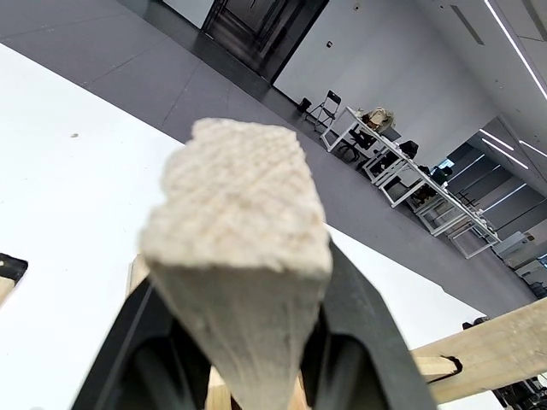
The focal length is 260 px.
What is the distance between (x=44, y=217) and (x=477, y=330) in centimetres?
37.3

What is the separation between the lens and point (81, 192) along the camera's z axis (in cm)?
26.8

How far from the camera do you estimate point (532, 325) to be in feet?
0.580

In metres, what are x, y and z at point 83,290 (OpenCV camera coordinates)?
(-0.147, 0.063, 0.208)

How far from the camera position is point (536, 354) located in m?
0.171

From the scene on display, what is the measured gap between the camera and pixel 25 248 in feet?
0.666

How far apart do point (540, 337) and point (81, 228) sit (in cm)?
37.0

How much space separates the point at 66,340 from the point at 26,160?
18.9cm

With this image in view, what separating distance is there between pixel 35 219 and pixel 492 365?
384 mm

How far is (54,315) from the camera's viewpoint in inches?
7.32

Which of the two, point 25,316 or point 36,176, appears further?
point 36,176

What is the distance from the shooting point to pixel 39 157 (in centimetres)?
26.9

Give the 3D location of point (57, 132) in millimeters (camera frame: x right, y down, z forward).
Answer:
(-246, -93, 304)

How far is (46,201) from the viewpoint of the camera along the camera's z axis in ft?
0.786

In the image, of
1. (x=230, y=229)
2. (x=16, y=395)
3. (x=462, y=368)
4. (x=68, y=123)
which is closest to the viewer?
(x=230, y=229)

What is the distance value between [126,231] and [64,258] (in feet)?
0.190

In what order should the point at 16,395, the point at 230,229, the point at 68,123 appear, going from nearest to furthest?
the point at 230,229
the point at 16,395
the point at 68,123

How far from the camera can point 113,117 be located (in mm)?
385

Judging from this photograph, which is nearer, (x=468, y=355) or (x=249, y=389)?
(x=249, y=389)

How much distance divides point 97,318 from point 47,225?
3.78 inches

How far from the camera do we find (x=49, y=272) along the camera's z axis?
0.202 meters

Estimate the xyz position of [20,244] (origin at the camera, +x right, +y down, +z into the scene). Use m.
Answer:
(-0.193, 0.026, 0.202)

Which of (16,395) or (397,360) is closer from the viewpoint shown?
(397,360)
